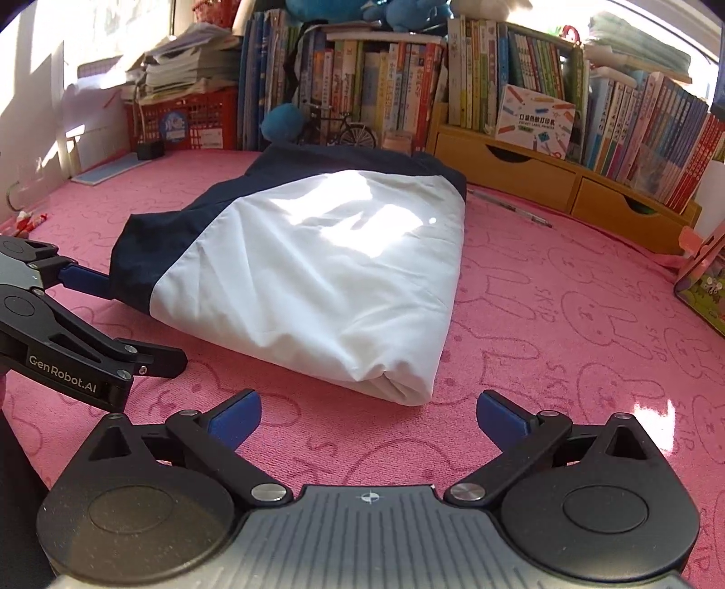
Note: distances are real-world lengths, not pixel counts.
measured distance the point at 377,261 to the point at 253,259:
3 inches
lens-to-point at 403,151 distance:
20 inches
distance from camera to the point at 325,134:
22 inches
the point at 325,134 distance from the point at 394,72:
7 inches
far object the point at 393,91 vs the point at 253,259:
the point at 393,91
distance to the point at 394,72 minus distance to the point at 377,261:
10 inches
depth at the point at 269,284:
8 inches
